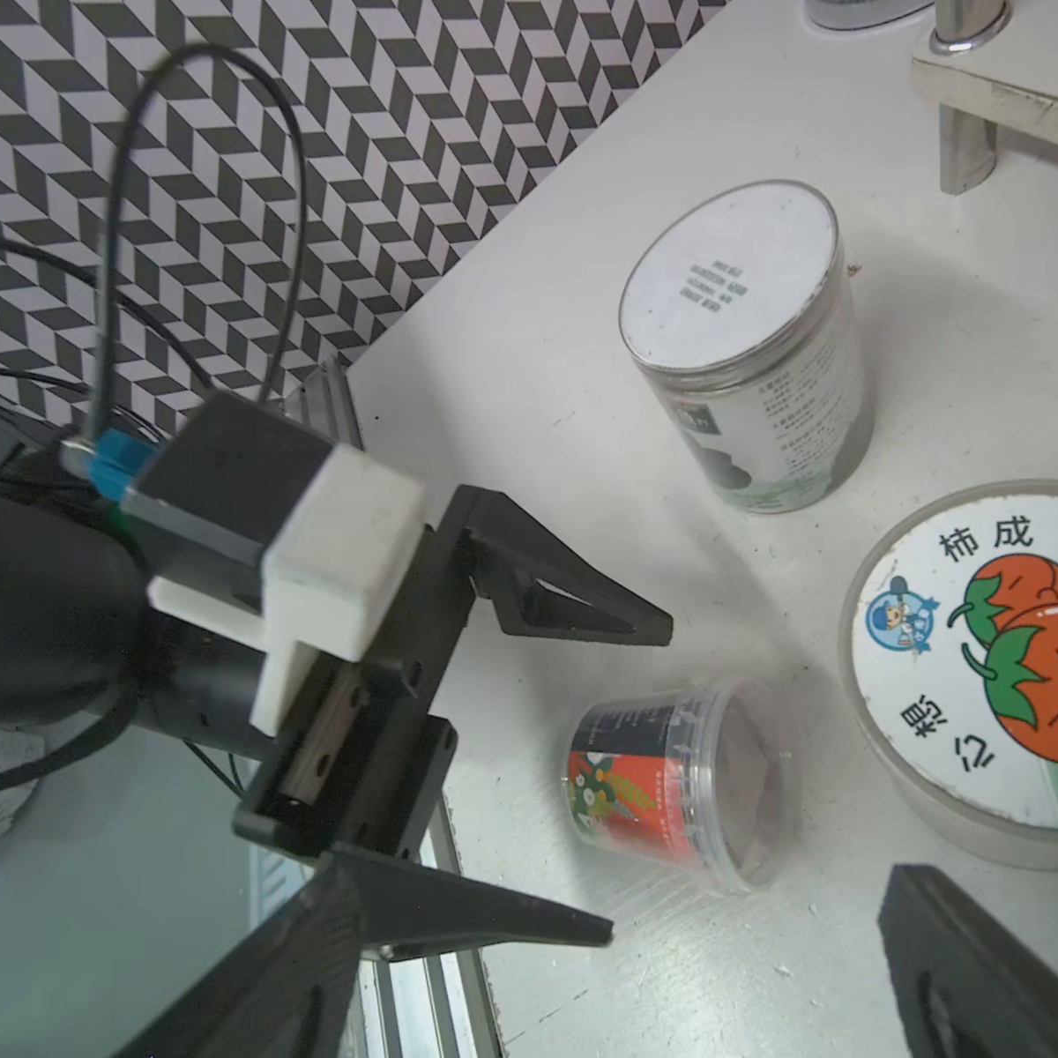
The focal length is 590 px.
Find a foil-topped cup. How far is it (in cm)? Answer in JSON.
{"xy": [664, 788], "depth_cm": 19.6}
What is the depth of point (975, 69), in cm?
23.8
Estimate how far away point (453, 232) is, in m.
0.556
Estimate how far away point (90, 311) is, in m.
0.488
